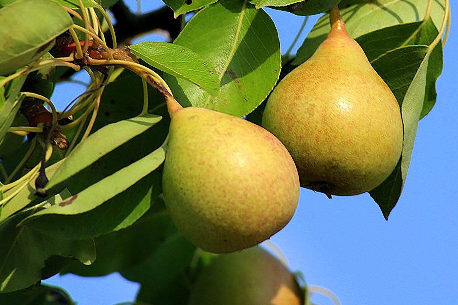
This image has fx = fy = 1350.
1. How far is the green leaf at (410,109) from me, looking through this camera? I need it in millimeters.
Approx. 634 mm
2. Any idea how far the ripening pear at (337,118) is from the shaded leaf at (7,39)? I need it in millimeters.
Approx. 150 mm
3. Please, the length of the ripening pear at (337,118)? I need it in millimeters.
Approx. 83 mm
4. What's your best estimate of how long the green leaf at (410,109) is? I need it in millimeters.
Approx. 85 mm
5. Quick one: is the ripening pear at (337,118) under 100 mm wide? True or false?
True
